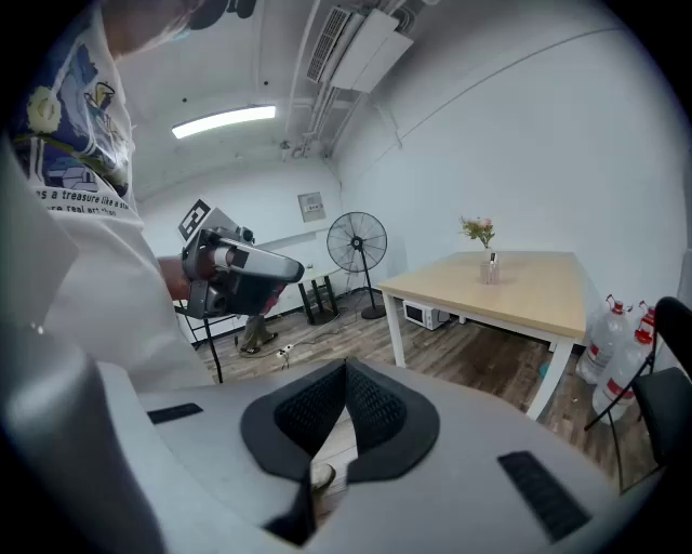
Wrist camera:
1. What's the camera depth reading for the spot at pixel (x=411, y=363)?
A) 1.25 m
B) 0.28 m
C) 0.13 m
D) 0.59 m
A)
2. So how far away from us is the spot at pixel (x=348, y=148) in this picture?
A) 1.61 m
B) 2.47 m
C) 5.79 m
D) 3.78 m
B)
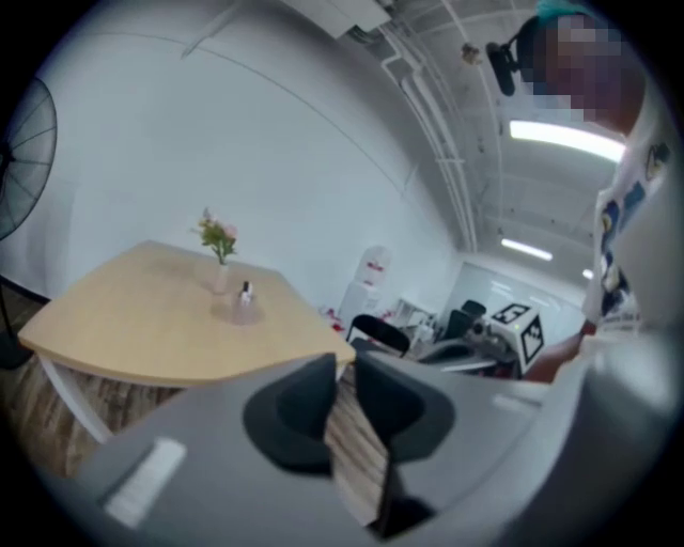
3. What's the camera depth reading for the spot at pixel (x=268, y=205)?
A) 1.10 m
B) 1.65 m
C) 2.47 m
A)
4. So how far away from us is the spot at pixel (x=372, y=238) in this picture?
A) 3.57 m
B) 1.03 m
C) 1.92 m
C)
